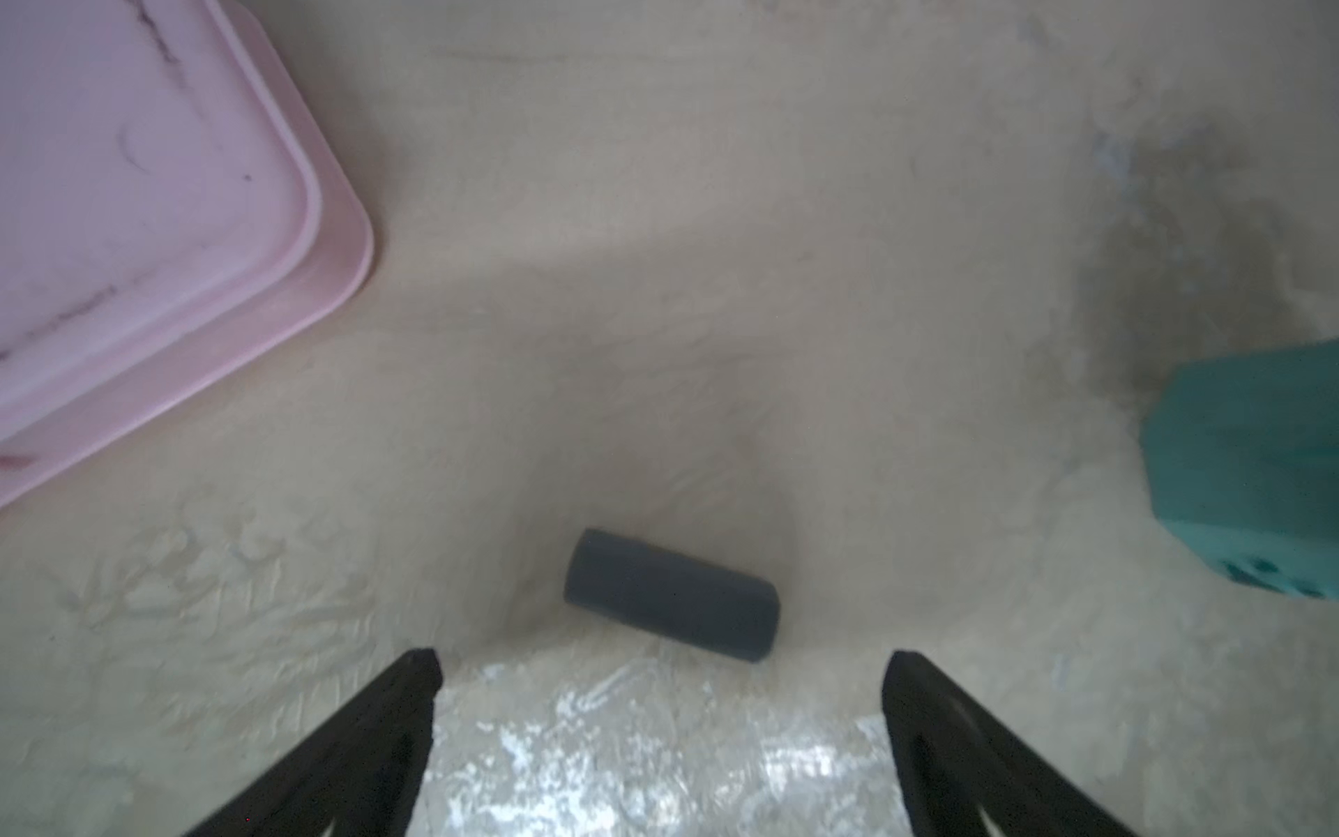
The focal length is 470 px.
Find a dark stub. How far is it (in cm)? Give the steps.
Pixel: (669, 605)
Endpoints: (569, 564), (778, 626)
Apparent size = √((778 − 569)² + (626 − 564)²) = 218 px
Actual size ≈ 5.5 cm
Depth = focal length × actual size / apparent size = 470 × 5.5 / 218 = 11.9 cm
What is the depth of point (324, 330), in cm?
12.6
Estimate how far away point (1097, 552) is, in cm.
13.5
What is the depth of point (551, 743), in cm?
12.2
